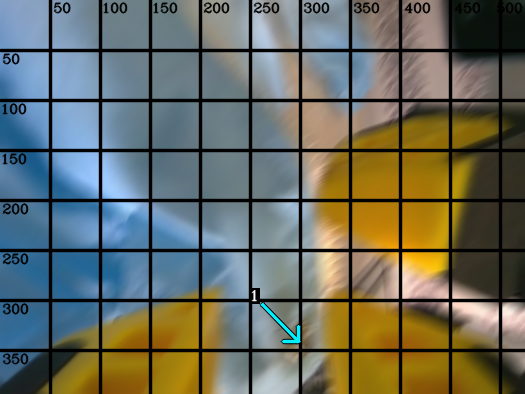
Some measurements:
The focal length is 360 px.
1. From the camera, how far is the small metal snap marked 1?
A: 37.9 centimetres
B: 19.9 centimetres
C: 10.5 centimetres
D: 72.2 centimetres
C
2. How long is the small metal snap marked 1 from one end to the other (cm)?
1.0 centimetres.
